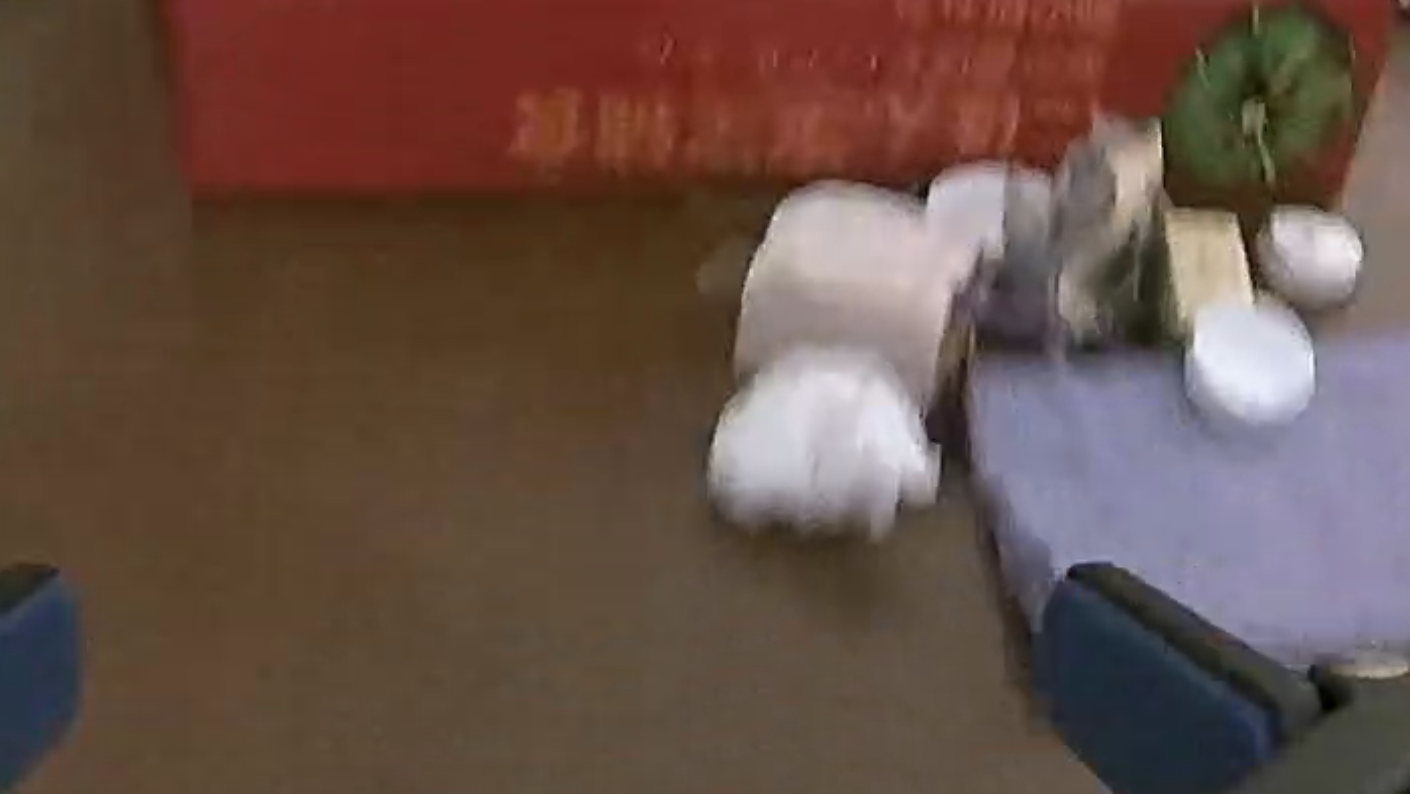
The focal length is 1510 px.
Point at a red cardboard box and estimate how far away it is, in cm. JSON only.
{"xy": [764, 89], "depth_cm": 37.3}
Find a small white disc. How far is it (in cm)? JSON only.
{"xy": [1314, 255], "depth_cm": 35.9}
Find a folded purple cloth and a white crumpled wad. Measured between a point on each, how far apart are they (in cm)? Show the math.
Folded purple cloth: at (1289, 493), depth ≈ 28.7 cm
White crumpled wad: at (815, 453), depth ≈ 27.9 cm
Difference across the image ≈ 10.6 cm
Depth difference = 28.7 - 27.9 = 0.8 cm
Total distance = √(difference across the image² + depth difference²) = √(10.6² + 0.8²) = 10.6 cm
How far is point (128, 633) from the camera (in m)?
0.262
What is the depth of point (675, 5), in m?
0.359
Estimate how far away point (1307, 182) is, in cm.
39.5
